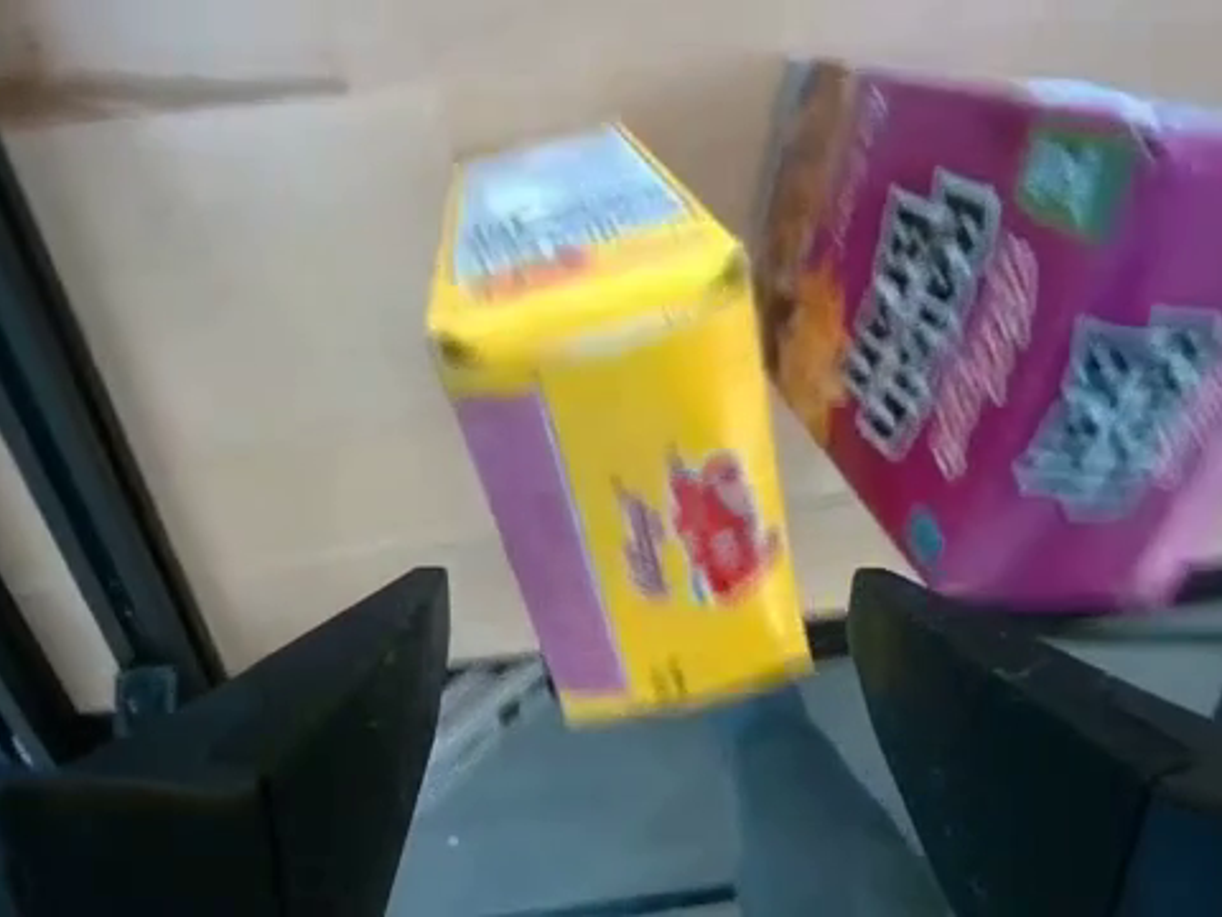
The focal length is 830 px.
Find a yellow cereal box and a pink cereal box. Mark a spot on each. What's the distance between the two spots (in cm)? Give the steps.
Yellow cereal box: pixel (619, 436), depth ≈ 11.0 cm
Pink cereal box: pixel (1039, 332), depth ≈ 11.4 cm
Difference in the image plane ≈ 6.1 cm
Depth difference = 11.4 − 11.0 = 0.4 cm
Straight-line distance = √(difference in the image plane² + depth difference²) = √(6.1² + 0.4²) = 6.1 cm
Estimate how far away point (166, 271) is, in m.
0.215
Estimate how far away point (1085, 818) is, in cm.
6.5
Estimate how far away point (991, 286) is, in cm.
12.4
